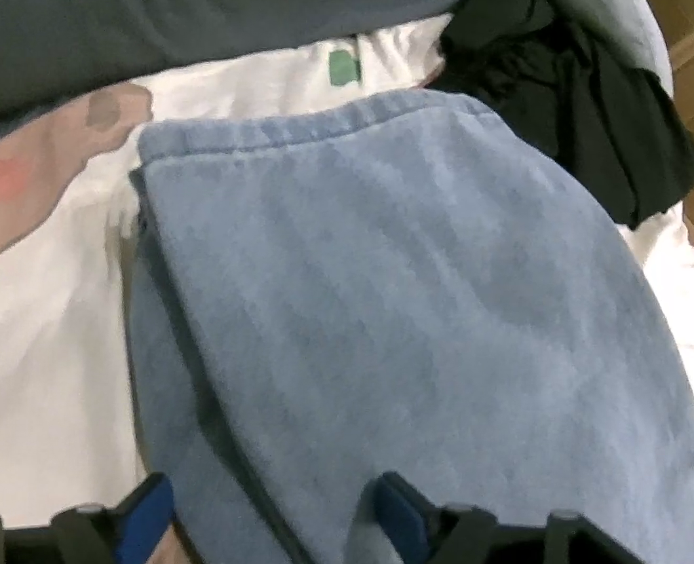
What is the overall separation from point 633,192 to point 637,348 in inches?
7.59

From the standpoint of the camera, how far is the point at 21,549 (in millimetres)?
65

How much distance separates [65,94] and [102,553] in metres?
0.290

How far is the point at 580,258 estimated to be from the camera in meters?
0.220

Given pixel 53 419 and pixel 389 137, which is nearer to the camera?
pixel 53 419

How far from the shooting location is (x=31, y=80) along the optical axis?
0.229 meters

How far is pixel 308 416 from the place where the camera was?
0.483 feet

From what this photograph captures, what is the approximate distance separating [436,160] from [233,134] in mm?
90

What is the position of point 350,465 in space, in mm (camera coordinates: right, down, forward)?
(2, 57, 145)

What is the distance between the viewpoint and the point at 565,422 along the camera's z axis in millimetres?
181

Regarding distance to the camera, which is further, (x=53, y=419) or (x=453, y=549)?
(x=53, y=419)

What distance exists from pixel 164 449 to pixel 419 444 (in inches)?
3.41

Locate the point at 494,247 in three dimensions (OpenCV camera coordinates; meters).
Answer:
(0.064, -0.016, 0.206)

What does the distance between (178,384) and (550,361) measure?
0.149 metres

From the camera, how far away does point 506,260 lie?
205 mm

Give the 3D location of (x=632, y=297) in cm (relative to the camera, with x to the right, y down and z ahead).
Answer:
(14.8, 0.2, 22.3)

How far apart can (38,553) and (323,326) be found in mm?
113

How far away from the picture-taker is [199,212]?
0.159 meters

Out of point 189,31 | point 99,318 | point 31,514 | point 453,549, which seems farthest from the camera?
point 189,31

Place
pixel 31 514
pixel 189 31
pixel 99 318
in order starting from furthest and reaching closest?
pixel 189 31
pixel 99 318
pixel 31 514

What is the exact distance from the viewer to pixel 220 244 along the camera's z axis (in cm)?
15.8

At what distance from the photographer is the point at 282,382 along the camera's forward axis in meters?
0.148

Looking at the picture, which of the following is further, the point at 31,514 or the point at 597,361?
the point at 597,361
